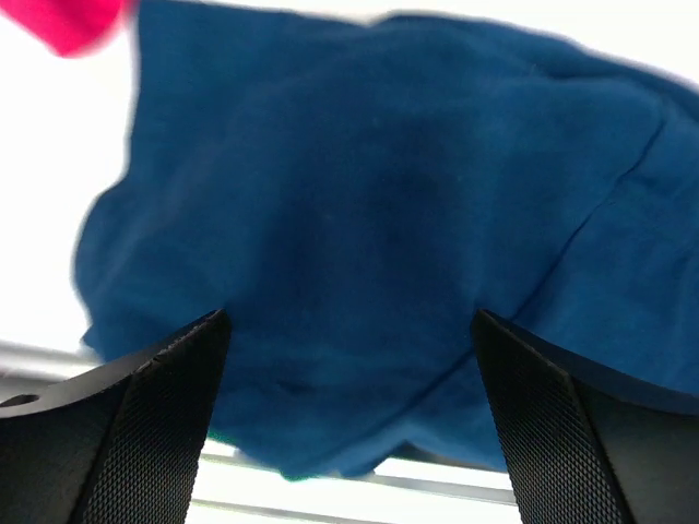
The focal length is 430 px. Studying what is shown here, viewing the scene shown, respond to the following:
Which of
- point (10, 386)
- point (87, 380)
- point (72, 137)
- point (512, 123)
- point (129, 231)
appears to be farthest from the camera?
point (10, 386)

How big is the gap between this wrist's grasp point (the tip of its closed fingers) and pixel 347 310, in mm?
14

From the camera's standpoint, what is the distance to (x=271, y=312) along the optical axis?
0.468 feet

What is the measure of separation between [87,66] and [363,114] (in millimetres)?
124

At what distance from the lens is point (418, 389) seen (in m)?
0.14

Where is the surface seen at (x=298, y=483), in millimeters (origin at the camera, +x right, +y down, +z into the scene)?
(-28, 110, 217)

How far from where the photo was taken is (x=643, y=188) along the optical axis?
0.458 ft

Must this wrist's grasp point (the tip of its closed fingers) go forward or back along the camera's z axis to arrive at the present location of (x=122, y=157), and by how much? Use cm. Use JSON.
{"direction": "forward", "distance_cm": 3.1}

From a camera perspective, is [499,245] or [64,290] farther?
[64,290]

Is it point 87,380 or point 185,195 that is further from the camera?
point 185,195

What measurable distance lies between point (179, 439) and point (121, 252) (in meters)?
0.08

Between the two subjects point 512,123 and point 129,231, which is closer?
point 512,123

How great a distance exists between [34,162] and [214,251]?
0.356ft

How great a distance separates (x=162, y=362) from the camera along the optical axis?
100 millimetres

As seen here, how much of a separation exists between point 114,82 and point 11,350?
0.458 feet

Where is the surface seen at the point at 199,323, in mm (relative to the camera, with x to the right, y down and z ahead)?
(-47, 17, 130)

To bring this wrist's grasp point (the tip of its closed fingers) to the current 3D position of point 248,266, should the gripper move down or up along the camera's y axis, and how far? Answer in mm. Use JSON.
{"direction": "up", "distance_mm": 19}

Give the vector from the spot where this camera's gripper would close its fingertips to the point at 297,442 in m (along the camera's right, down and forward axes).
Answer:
(-0.018, 0.043, 0.001)

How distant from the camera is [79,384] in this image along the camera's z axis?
0.279 ft

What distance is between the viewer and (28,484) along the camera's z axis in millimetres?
61

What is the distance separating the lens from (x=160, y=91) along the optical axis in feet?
0.54

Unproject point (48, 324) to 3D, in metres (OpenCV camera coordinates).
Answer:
(-0.146, 0.028, 0.202)

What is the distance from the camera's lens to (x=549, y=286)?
0.14 meters

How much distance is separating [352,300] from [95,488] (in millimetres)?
82

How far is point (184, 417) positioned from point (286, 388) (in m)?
0.04

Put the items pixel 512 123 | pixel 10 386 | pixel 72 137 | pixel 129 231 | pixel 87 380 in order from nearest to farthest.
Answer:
pixel 87 380
pixel 512 123
pixel 129 231
pixel 72 137
pixel 10 386

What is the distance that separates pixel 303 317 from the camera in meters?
0.14
